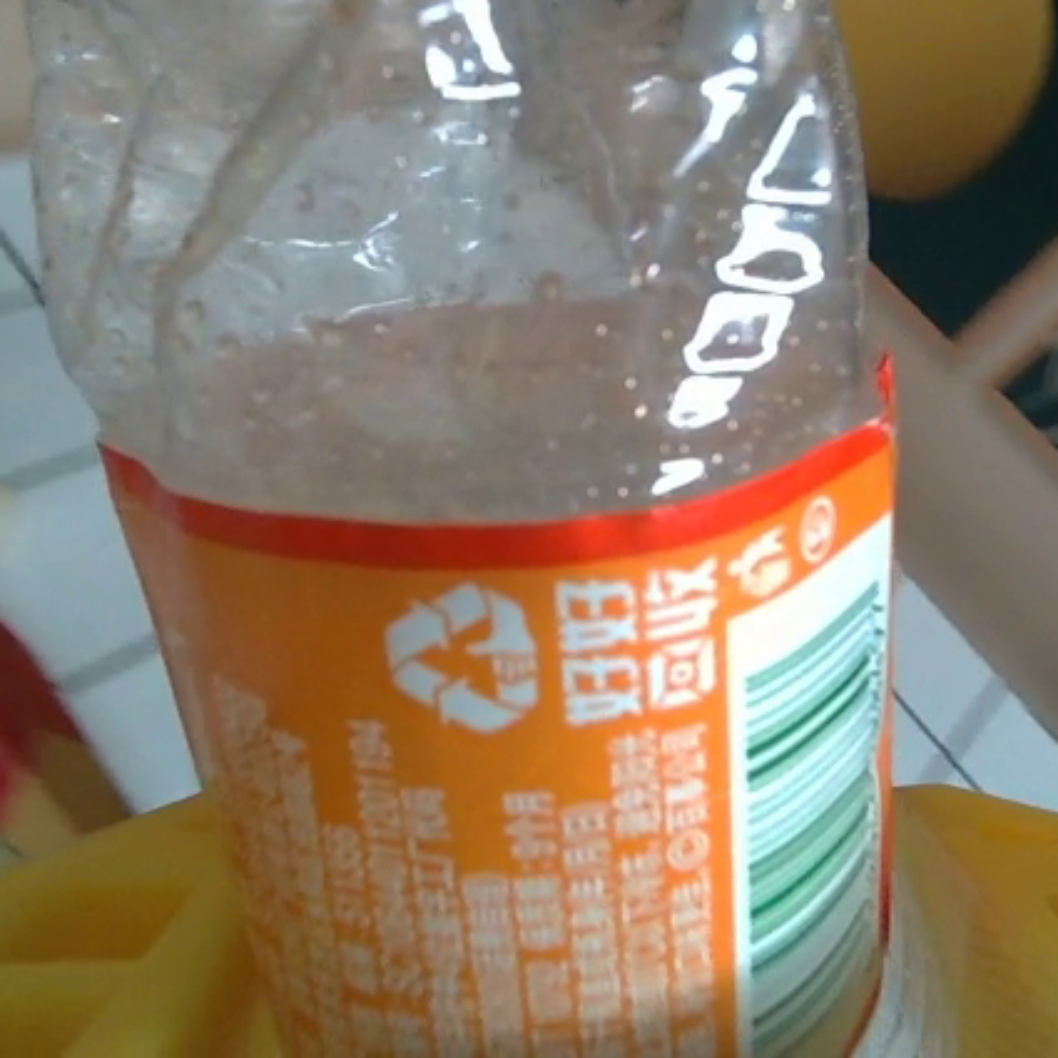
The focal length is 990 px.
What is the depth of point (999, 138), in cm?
61.0
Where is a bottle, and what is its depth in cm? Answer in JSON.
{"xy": [344, 205], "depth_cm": 6.2}
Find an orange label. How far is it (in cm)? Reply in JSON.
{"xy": [548, 777], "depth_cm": 5.2}
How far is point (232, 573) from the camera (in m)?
0.053
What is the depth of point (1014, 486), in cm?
68.5
